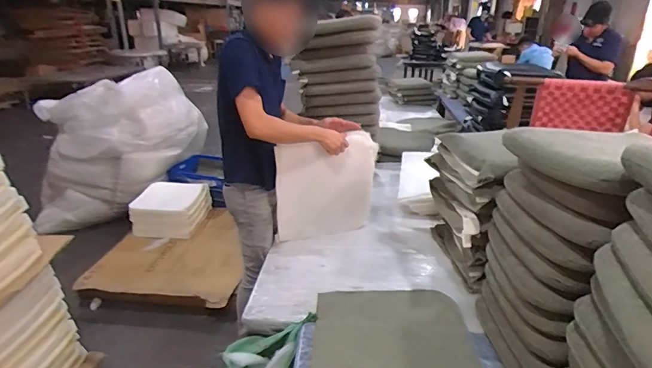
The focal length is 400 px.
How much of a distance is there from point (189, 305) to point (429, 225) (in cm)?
139.0

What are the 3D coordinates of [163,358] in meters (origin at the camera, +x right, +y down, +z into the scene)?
(-0.808, 0.864, 1.977)

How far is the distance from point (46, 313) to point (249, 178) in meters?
0.956

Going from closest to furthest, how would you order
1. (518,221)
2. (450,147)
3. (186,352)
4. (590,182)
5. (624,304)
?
(624,304) < (590,182) < (518,221) < (450,147) < (186,352)

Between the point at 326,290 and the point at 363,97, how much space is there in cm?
119.8

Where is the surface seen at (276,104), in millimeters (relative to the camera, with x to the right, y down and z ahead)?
(-216, -342, 1723)

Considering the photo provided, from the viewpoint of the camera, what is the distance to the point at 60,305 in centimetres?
166.4

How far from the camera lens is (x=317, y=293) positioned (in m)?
1.423

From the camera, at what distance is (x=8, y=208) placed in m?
1.473

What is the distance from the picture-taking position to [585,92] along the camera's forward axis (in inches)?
80.48

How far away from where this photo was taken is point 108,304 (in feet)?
7.506

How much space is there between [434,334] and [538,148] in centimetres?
61.5

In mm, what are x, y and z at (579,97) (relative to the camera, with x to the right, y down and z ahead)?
(1314, -444, 2065)

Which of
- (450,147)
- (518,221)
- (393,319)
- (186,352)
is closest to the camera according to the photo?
(518,221)

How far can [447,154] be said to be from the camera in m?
1.526

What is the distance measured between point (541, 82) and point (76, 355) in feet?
8.478

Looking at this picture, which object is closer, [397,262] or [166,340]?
[397,262]

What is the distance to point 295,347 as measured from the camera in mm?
1205

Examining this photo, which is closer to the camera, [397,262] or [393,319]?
[393,319]

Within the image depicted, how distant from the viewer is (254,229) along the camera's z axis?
1.661m

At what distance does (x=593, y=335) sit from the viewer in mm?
765

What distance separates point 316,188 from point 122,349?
134.0 cm

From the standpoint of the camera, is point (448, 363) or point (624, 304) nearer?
point (624, 304)
